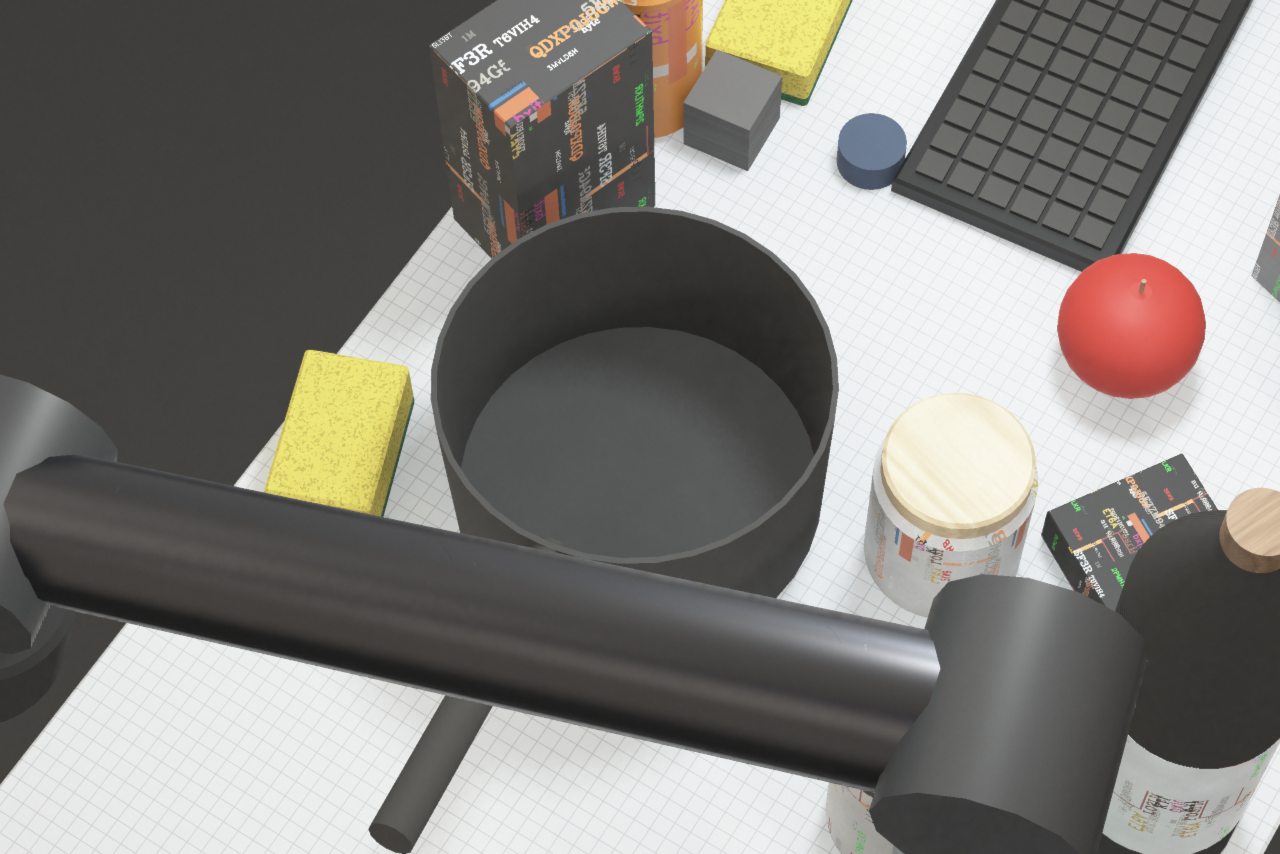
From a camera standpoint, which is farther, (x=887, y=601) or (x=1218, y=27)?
(x=1218, y=27)

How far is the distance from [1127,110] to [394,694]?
524mm

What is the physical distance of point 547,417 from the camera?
1.447 m

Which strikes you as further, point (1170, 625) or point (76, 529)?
point (1170, 625)

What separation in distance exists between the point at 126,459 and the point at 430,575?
1.466 metres

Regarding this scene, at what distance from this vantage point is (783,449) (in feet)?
4.711

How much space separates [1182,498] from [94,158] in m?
1.235

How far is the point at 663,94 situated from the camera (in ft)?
4.897

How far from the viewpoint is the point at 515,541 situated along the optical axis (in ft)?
4.281

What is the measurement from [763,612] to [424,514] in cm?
68.6

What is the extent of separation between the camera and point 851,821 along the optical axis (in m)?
1.282

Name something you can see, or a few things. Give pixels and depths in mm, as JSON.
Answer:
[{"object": "block", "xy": [732, 110], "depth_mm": 1494}, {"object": "sponge", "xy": [343, 432], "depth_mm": 1407}]

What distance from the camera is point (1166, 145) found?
151.1cm

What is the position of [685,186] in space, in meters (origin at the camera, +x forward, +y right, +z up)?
(1.520, 0.025, 0.134)

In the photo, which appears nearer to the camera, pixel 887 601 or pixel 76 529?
pixel 76 529

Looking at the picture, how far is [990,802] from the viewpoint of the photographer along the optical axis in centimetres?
70.6

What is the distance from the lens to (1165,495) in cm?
139.1

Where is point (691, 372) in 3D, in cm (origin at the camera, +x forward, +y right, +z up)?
(145.9, 2.8, 2.9)
